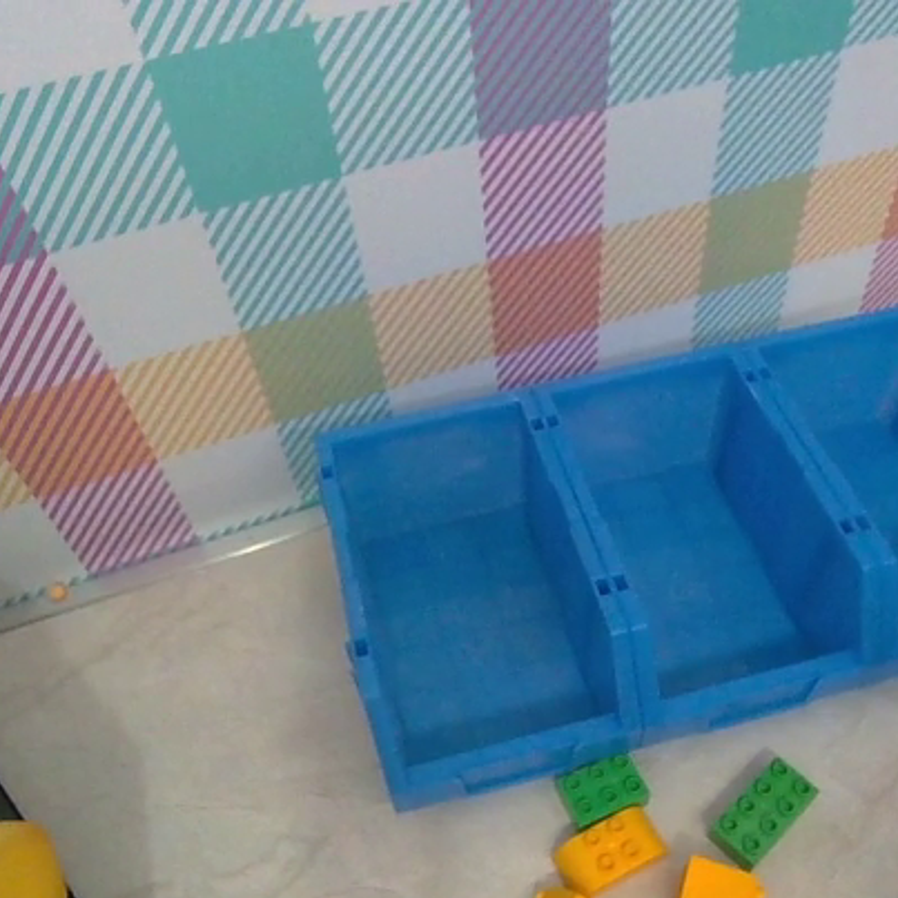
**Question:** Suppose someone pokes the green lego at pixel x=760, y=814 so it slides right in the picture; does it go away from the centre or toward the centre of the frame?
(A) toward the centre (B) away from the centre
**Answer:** B

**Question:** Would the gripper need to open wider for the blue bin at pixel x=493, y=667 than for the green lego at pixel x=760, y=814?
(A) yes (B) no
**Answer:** A

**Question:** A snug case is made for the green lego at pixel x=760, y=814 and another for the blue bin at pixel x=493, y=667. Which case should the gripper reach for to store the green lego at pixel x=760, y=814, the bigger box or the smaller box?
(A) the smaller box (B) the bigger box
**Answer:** A

